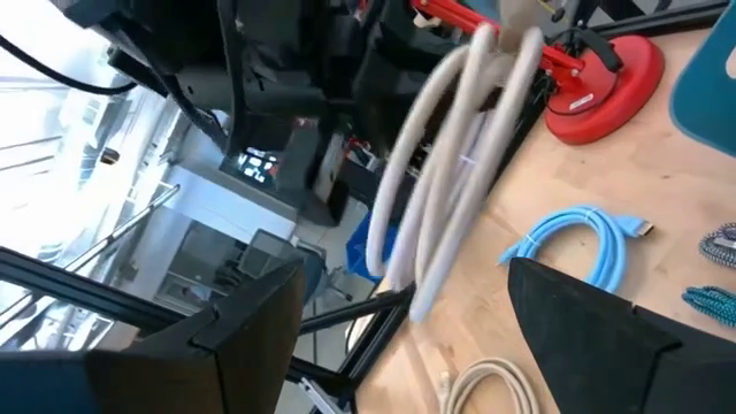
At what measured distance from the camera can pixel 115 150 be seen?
4.210 metres

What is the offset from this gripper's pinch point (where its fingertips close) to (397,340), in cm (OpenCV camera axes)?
(3.8, 21.5, 55.2)

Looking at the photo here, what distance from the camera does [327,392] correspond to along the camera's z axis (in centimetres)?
69.0

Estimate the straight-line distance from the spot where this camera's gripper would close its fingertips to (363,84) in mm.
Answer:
115

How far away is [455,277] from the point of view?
59.4cm

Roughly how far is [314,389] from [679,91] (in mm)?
655

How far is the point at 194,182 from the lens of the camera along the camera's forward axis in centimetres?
490.1

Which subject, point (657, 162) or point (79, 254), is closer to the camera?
point (657, 162)

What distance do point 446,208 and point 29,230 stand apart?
4.789 meters

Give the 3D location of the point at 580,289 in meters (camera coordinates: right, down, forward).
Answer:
(0.046, 0.017, 0.081)

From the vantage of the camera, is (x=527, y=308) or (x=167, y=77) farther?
(x=167, y=77)

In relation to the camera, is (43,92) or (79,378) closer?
(79,378)

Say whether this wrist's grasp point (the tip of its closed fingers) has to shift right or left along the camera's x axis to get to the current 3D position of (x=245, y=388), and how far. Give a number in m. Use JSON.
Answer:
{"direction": "left", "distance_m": 0.034}

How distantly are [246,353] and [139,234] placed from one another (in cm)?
559.2

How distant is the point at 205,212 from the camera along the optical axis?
4.926 meters

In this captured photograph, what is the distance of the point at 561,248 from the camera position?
0.432 m

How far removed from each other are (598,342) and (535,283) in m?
0.022

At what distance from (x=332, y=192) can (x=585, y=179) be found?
370mm

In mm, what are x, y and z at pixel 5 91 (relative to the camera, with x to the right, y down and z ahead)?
(-2911, -943, 2946)

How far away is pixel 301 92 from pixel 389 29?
0.060m

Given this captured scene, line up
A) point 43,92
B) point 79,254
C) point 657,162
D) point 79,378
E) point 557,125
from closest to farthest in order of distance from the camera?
point 79,378 < point 657,162 < point 557,125 < point 43,92 < point 79,254

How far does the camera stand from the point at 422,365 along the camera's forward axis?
56.5 cm

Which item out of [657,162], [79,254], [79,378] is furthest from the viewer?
[79,254]

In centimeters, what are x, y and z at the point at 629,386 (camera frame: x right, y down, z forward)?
(4.4, 3.0, 6.3)

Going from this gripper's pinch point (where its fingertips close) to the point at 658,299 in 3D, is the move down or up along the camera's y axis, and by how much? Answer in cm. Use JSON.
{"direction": "down", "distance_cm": 5.9}

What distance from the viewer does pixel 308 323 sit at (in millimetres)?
650

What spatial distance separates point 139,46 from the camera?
0.626 feet
